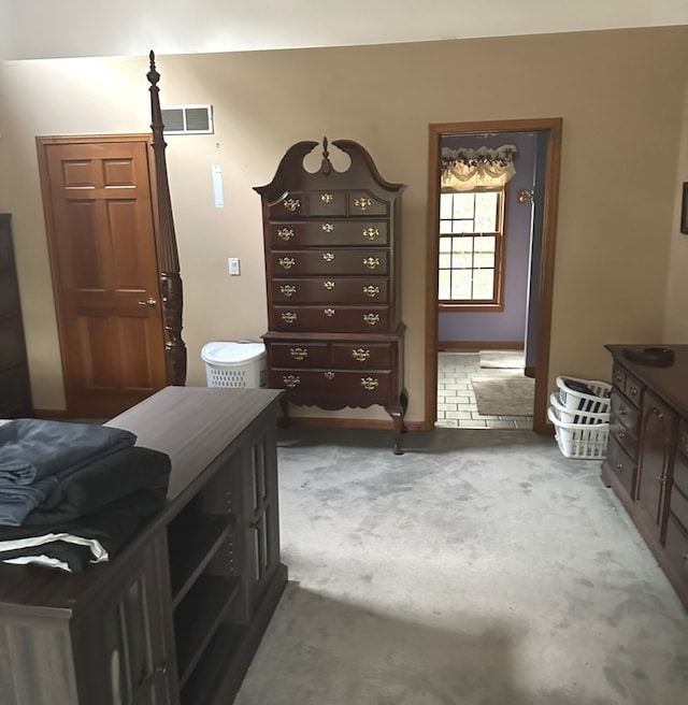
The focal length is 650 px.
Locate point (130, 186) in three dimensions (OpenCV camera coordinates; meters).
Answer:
(-1.45, -1.13, 4.44)

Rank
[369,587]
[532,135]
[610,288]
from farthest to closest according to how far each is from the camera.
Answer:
[532,135]
[610,288]
[369,587]

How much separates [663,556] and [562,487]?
3.09 ft

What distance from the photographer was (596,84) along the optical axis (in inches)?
155

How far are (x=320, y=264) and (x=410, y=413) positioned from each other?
1.26 m

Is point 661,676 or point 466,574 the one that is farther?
point 466,574

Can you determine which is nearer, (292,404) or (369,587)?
(369,587)

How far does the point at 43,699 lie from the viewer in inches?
49.0

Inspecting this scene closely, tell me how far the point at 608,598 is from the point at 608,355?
206cm

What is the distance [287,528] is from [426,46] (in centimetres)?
298

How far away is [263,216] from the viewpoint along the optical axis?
13.3 ft

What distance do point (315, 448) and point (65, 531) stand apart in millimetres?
3027

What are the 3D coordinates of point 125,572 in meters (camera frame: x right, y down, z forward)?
(-0.47, 0.47, 1.39)

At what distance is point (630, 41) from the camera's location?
385 centimetres

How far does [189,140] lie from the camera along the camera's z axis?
436cm

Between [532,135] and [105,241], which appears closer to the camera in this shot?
[105,241]

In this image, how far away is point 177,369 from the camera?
3.21 m

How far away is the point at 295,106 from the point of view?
13.9 ft

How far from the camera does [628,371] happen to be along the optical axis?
125 inches

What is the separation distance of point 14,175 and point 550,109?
11.9 feet

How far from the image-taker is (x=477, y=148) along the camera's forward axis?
679 centimetres

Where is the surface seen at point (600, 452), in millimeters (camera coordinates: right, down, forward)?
(1576, 618, 4008)

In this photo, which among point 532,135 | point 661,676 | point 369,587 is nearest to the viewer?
point 661,676
